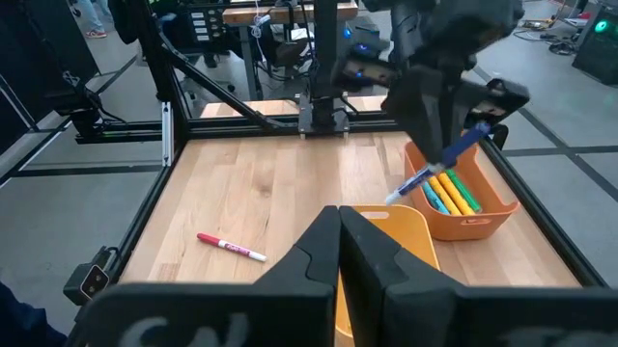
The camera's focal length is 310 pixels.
Work out how far the spot at pixel 211,39 is from the camera's viewpoint. 1.85 meters
In this picture, how far from the camera is the spot at pixel 184,15? 1.82 meters
the depth at the spot at pixel 552,96? 2.46 meters
Distance from camera: which is greater, the spot at pixel 351,230 or the spot at pixel 185,47? the spot at pixel 185,47
Could you check if the spot at pixel 354,45 is closer to the camera than 0.69 meters? (Y/N) Y
